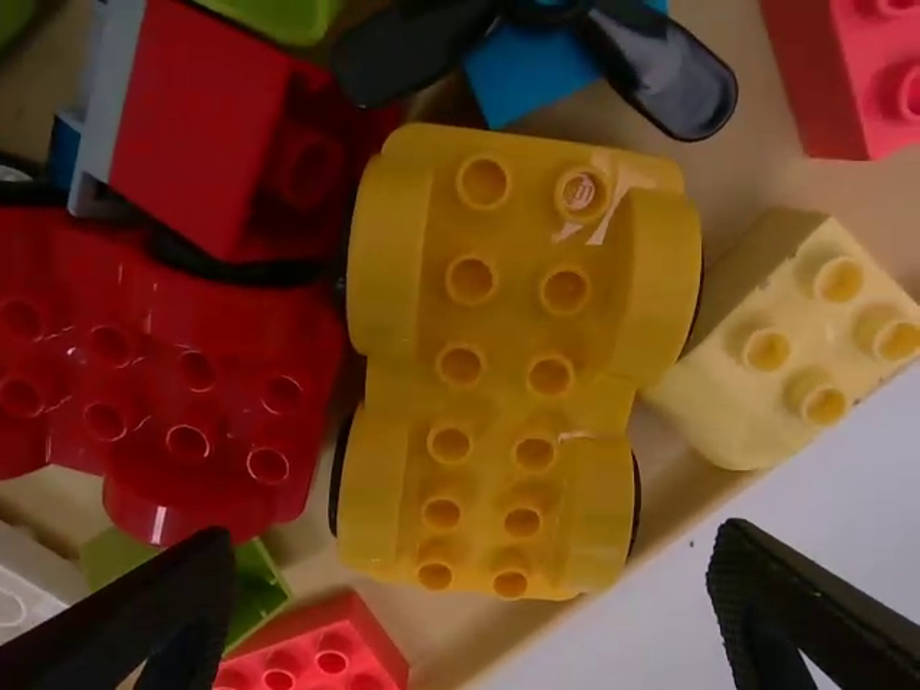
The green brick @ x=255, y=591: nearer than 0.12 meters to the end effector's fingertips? yes
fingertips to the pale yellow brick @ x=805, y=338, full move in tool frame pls 0.060 meters right; 0.030 meters up; 0.021 meters forward
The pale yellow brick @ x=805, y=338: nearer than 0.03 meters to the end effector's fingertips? no
